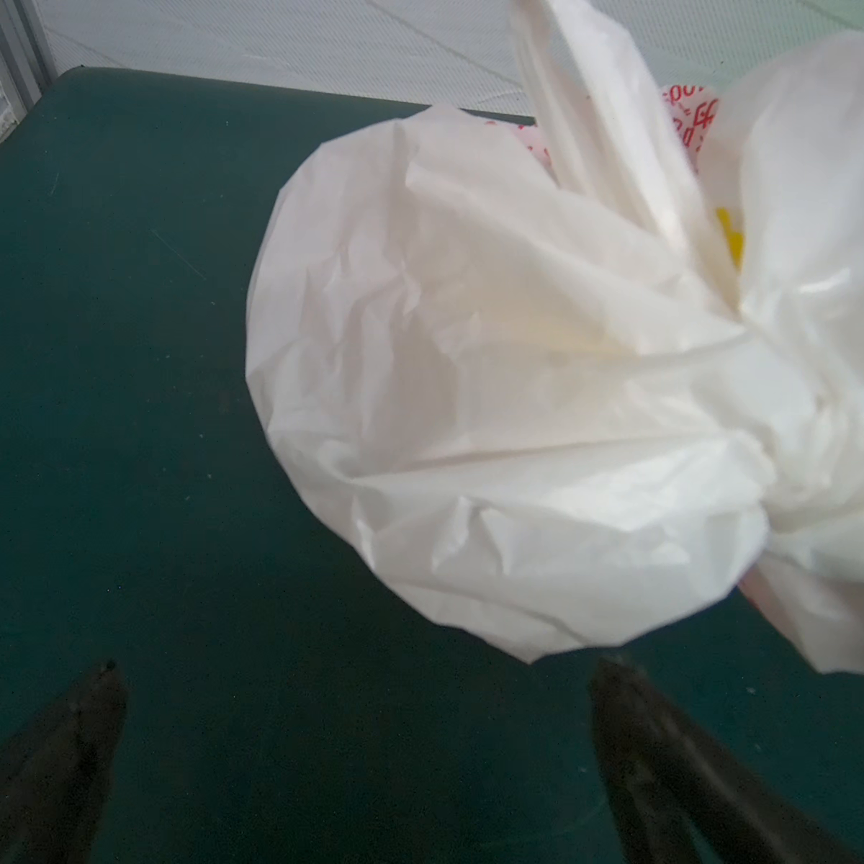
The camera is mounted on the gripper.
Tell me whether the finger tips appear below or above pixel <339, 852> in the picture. above
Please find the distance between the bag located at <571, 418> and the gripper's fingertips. roughly 6.4 cm
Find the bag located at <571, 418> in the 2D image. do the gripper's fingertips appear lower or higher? lower
